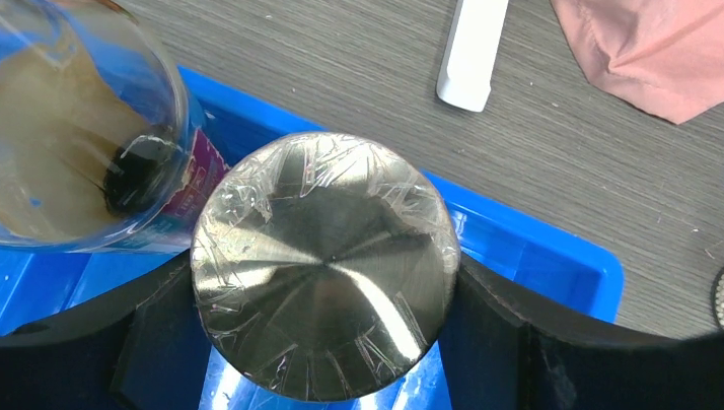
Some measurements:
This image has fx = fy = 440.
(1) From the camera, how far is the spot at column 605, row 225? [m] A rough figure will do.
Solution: 0.30m
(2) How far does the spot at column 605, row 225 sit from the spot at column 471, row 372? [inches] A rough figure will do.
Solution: 9in
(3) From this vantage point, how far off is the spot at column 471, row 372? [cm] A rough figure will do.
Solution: 11cm
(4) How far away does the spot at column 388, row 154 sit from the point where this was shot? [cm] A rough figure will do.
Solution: 12cm
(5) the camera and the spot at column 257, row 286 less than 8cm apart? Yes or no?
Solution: No
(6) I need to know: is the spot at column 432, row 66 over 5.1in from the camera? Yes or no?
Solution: Yes
